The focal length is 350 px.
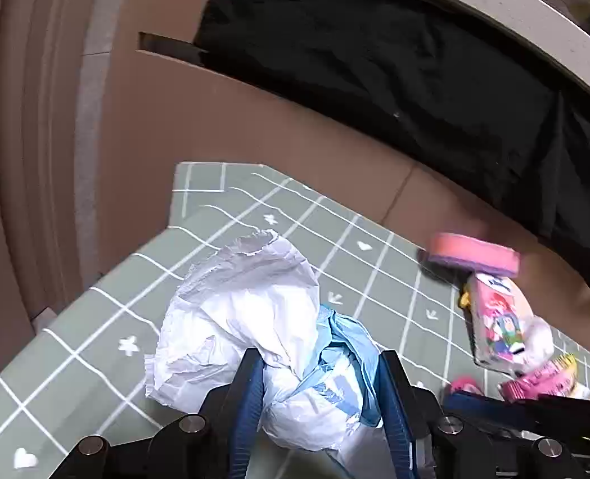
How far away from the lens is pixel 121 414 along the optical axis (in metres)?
0.156

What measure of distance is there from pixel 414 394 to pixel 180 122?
1.581 ft

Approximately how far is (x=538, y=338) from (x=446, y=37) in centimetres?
32.8

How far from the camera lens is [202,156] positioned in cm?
47.9

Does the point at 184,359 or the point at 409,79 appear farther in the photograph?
the point at 409,79

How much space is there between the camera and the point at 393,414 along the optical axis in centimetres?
8.3

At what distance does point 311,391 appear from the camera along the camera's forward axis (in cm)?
9.7

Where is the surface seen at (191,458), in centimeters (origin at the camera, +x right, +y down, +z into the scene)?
(-2.4, 4.7, 6.2)

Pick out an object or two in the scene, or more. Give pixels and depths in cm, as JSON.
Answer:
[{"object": "green grid mat", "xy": [104, 337], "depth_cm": 18.7}, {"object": "black cloth", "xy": [402, 73], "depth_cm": 32.3}]

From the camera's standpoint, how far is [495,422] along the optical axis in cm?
15.8

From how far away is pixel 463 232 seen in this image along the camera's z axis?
39.0 centimetres

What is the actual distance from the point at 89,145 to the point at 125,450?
1.976 ft

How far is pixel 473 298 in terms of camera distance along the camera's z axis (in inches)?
12.89

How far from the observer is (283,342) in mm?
102

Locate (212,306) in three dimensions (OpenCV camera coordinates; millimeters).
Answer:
(-27, 21, 109)

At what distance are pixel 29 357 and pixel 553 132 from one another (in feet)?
1.594

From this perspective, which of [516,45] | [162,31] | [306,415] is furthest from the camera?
[162,31]

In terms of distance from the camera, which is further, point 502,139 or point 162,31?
point 162,31
